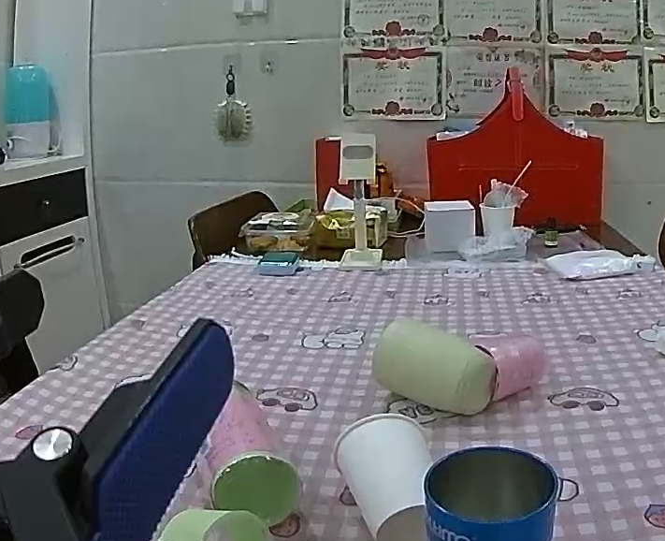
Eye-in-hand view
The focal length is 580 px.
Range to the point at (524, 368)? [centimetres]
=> It's 53.9cm away.
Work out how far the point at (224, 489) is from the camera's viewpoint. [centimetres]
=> 37.6cm or so.
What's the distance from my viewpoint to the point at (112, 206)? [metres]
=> Looks like 1.733m.
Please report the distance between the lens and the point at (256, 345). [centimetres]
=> About 71.9cm from the camera.
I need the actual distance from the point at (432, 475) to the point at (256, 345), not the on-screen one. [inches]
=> About 18.2in apart.
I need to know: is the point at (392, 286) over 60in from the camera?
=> no
